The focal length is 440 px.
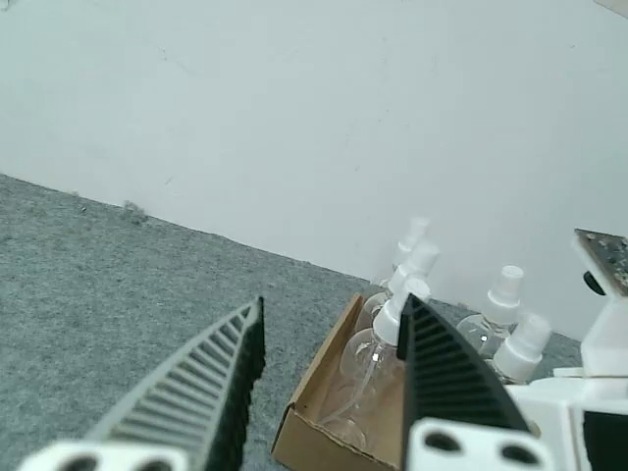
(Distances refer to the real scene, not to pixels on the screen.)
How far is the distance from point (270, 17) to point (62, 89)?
0.258m

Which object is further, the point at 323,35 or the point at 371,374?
the point at 323,35

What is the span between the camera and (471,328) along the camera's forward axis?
0.361 metres

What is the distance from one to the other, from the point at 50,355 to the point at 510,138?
48.9cm

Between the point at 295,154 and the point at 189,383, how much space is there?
445 millimetres

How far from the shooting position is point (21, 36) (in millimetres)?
490

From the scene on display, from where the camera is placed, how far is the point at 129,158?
0.542m

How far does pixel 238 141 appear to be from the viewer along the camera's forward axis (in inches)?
20.46

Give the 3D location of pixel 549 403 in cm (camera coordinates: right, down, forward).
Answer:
(10.8, 7.5, 20.2)

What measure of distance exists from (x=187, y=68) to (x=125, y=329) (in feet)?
0.940

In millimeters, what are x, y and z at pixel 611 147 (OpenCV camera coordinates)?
(328, -99, 485)

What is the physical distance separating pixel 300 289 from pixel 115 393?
0.774 feet

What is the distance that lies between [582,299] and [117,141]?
61.9 cm

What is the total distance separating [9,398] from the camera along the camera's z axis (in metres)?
0.296

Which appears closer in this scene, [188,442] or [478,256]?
[188,442]

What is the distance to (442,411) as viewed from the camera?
0.083m

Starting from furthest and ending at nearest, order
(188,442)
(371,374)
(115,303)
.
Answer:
(115,303)
(371,374)
(188,442)

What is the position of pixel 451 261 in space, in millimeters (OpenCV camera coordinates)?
(178, 29, 565)

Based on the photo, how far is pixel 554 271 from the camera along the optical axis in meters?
0.561

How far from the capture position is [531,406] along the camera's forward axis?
209 mm

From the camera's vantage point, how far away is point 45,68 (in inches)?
19.81

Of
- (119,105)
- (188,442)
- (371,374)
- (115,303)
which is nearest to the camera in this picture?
(188,442)

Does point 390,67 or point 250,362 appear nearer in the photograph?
point 250,362
